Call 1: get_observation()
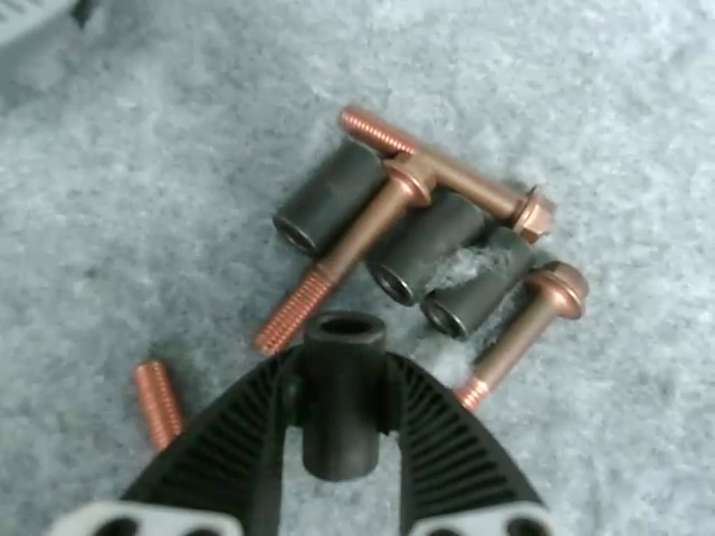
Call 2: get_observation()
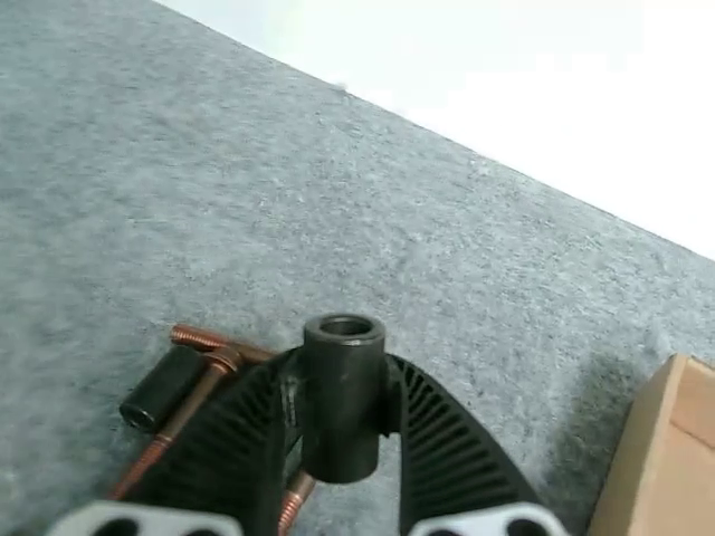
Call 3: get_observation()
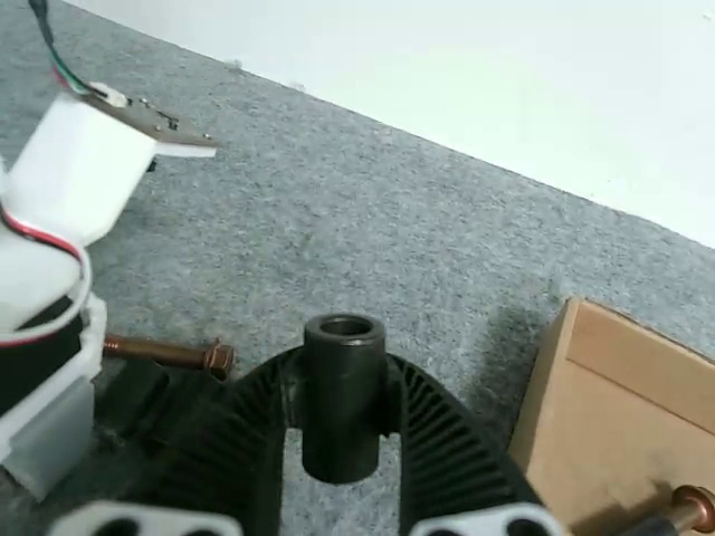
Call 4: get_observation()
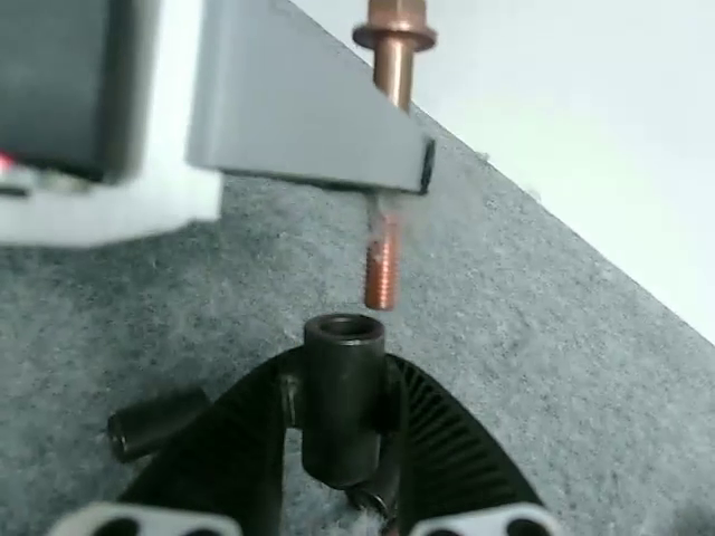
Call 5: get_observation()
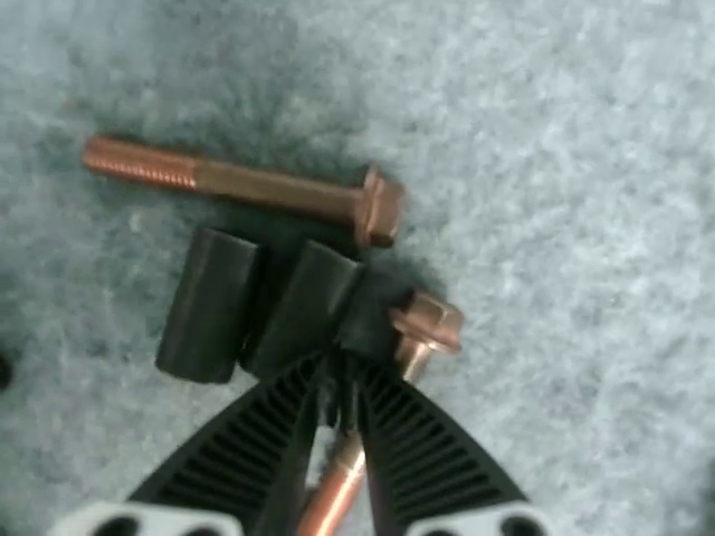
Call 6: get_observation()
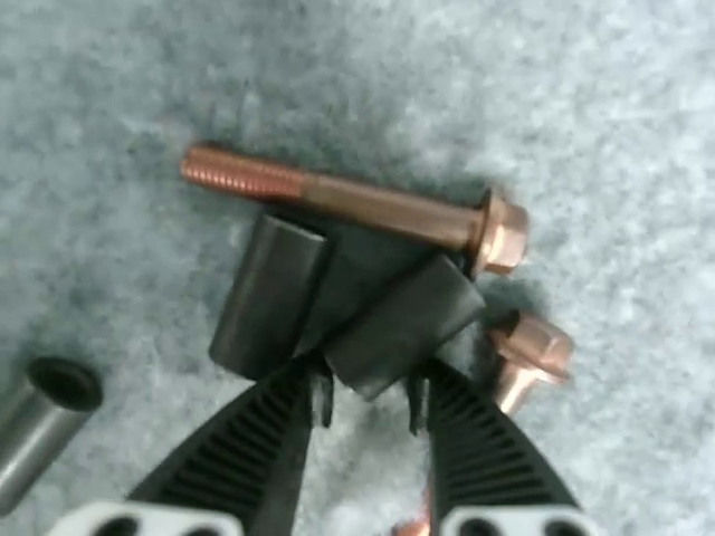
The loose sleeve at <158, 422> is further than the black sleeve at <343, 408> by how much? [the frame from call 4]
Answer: 0.079 m
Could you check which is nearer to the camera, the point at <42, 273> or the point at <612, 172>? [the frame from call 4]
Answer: The point at <42, 273>
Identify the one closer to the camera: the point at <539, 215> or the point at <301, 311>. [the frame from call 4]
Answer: The point at <301, 311>
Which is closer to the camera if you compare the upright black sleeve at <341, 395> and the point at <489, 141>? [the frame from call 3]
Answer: The upright black sleeve at <341, 395>
